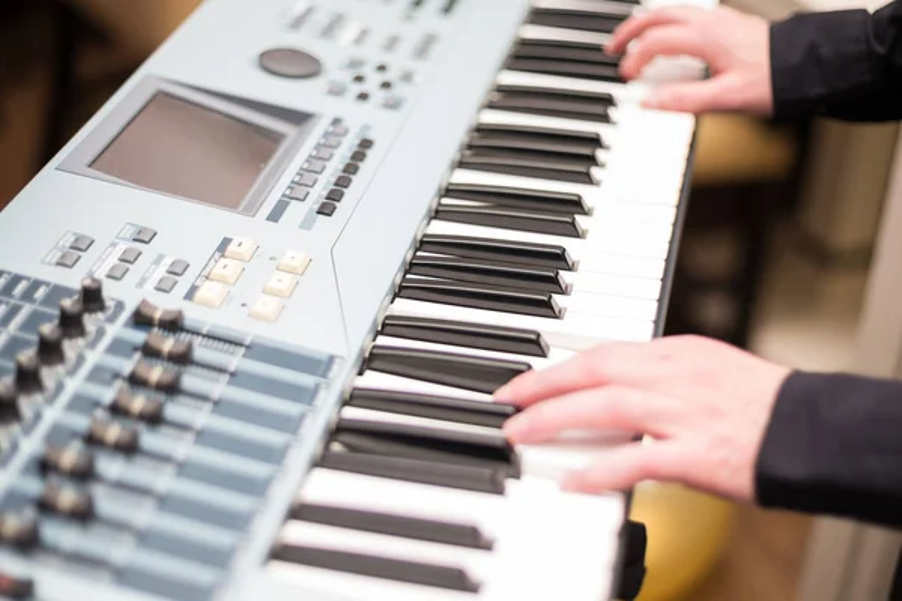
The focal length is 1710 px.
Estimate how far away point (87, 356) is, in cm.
76.1
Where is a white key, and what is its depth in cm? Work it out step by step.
Location: (547, 326)
Endpoints: (388, 308), (653, 335)
Span in pixels = sqrt((653 - 388)^2 + (335 - 308)^2) = 266 px
Actual span: about 13.2 cm
Depth = focal length * actual span / span in pixels = 1710 * 13.2 / 266 = 84.9 cm
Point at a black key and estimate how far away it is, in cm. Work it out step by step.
Location: (378, 567)
Endpoints: (274, 550), (478, 585)
Span in pixels = sqrt((478 - 274)^2 + (585 - 550)^2) = 207 px
Actual span: about 8.7 cm
Depth = focal length * actual span / span in pixels = 1710 * 8.7 / 207 = 71.9 cm
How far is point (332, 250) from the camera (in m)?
0.847
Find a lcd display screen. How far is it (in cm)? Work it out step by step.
Location: (190, 152)
Endpoints: (107, 146), (271, 160)
Span in pixels = sqrt((271 - 107)^2 + (160 - 146)^2) = 165 px
Actual span: about 8.7 cm
Depth = focal length * actual span / span in pixels = 1710 * 8.7 / 165 = 90.2 cm
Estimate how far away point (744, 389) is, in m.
0.769
